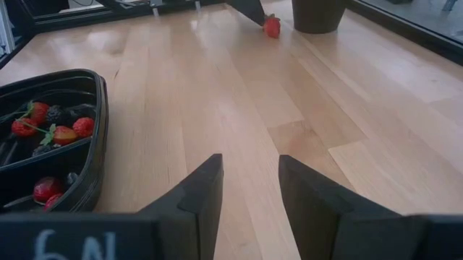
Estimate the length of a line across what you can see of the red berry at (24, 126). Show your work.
True size ~ 2.2 cm
Edges: (24, 118), (24, 136)
Size in pixels = 136 - 118 = 18 px
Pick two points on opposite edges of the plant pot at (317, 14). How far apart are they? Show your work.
True size ~ 8.1 cm
Edges: (294, 16), (341, 16)
Size in pixels = 341 - 294 = 47 px
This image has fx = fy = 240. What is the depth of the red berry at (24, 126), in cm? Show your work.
Distance = focal length * true size / size in pixels = 240 * 2.2 / 18 = 29.3 cm
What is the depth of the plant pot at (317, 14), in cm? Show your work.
Distance = focal length * true size / size in pixels = 240 * 8.1 / 47 = 41.4 cm
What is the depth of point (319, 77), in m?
0.323
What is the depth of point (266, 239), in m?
0.177
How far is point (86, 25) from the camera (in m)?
0.577
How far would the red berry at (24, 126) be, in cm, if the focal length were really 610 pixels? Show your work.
Distance = focal length * true size / size in pixels = 610 * 2.2 / 18 = 74.6 cm
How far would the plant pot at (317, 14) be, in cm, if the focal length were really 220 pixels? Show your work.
Distance = focal length * true size / size in pixels = 220 * 8.1 / 47 = 37.9 cm
